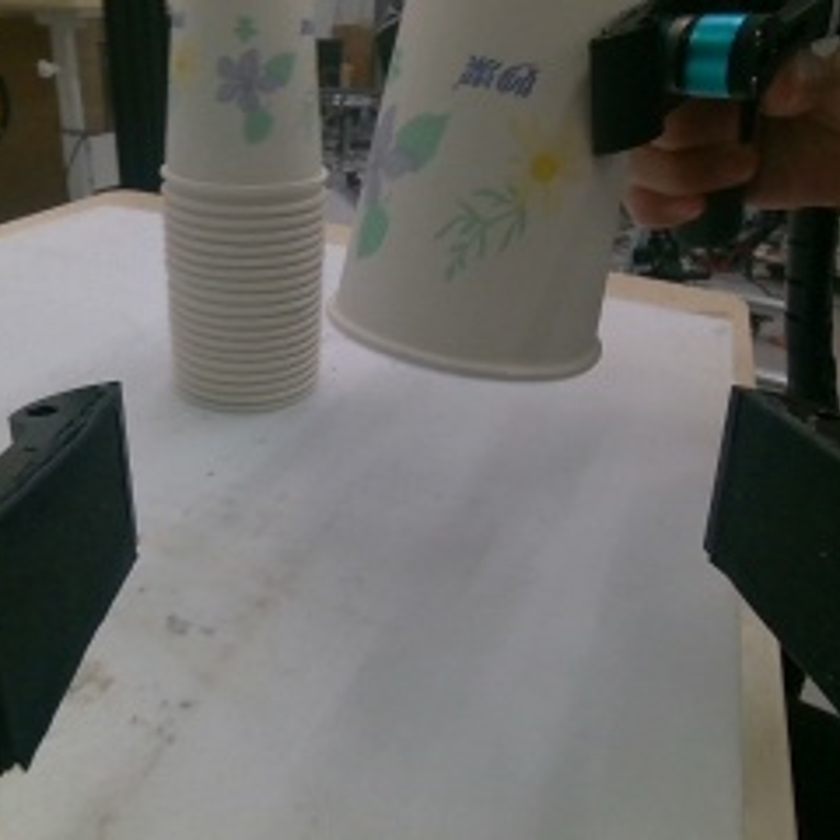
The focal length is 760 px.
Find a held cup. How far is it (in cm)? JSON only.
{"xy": [477, 194], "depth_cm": 15.7}
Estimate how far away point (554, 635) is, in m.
0.241
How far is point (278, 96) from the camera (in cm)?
29.6
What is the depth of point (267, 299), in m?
0.328
